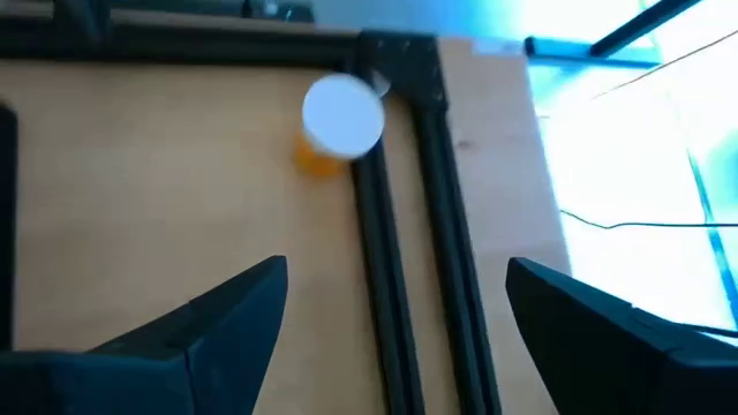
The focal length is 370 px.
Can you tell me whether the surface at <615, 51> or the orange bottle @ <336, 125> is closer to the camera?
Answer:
Comparing how far the surface at <615, 51> and the orange bottle @ <336, 125> are from the camera, the nearer is the orange bottle @ <336, 125>.
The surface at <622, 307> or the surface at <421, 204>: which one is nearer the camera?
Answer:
Of the surface at <622, 307> and the surface at <421, 204>, the lower depth value goes to the surface at <622, 307>.
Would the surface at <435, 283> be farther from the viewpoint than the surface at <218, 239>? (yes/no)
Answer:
yes
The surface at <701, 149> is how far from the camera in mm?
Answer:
The estimated depth of the surface at <701, 149> from the camera is 1790 mm.
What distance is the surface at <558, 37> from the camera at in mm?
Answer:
Along the camera's viewing axis, the surface at <558, 37> is 1630 mm out.
